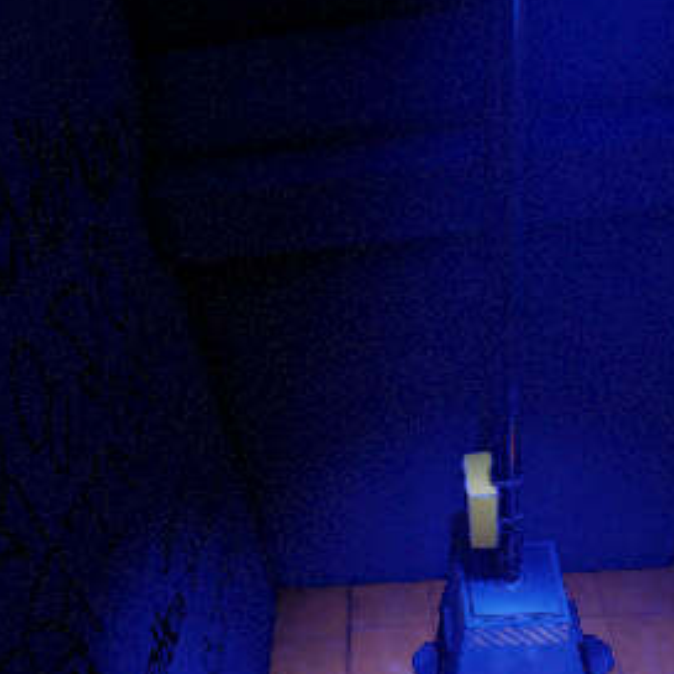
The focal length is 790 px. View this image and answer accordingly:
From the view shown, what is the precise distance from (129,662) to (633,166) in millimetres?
3542

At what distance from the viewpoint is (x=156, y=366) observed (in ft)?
14.3

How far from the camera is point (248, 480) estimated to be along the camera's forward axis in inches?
240

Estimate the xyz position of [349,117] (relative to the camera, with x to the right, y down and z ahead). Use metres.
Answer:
(0.06, -1.19, 4.53)

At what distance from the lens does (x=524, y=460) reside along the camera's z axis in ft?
19.3

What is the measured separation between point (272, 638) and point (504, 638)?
7.06 feet

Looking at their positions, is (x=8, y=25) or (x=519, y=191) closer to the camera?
(x=8, y=25)

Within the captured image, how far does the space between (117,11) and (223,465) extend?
114 inches

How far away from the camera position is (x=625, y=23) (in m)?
4.41

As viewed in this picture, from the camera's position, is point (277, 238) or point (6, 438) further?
point (277, 238)

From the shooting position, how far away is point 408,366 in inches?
213

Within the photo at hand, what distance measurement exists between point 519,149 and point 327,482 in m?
3.28

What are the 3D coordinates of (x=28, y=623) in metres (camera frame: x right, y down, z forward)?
(-1.10, 1.02, 2.70)

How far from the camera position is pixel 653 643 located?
598 centimetres

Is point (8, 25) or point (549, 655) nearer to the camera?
point (8, 25)

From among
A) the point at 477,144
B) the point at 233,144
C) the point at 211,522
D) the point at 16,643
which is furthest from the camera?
the point at 211,522

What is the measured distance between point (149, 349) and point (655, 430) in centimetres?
364

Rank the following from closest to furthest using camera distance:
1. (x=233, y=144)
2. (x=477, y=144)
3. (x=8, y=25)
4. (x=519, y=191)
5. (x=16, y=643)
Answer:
1. (x=16, y=643)
2. (x=8, y=25)
3. (x=519, y=191)
4. (x=477, y=144)
5. (x=233, y=144)

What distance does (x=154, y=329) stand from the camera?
4386 mm

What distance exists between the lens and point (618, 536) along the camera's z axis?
634 cm

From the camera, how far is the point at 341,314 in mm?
5189

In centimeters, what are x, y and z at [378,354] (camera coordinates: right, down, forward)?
(28, 14, 536)

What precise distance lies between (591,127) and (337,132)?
1350mm
